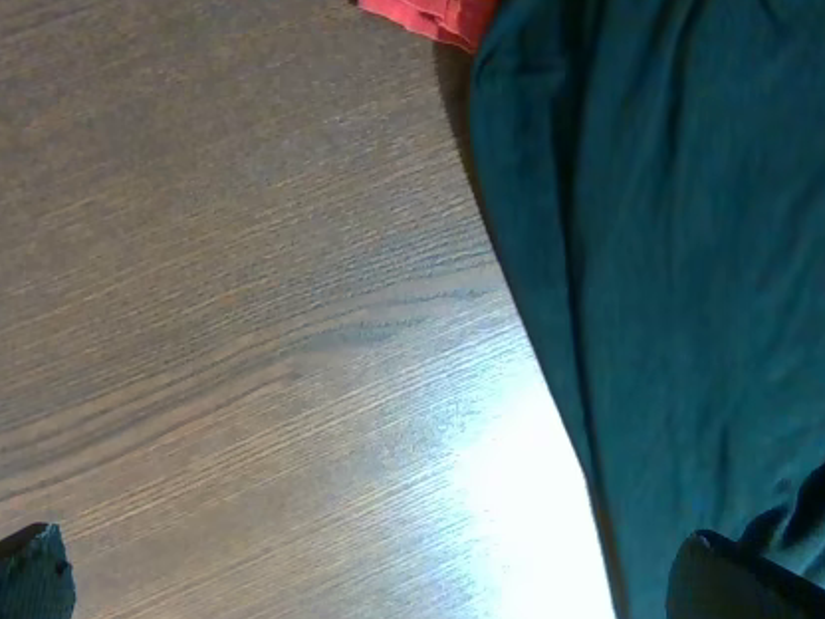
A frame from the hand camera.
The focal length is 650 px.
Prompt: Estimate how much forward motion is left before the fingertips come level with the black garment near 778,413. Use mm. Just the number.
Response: 217

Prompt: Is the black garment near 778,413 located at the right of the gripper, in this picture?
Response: Yes.

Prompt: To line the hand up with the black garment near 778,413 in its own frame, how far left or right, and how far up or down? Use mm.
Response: right by 214; down by 111

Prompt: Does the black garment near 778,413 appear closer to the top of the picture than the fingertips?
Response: Yes.

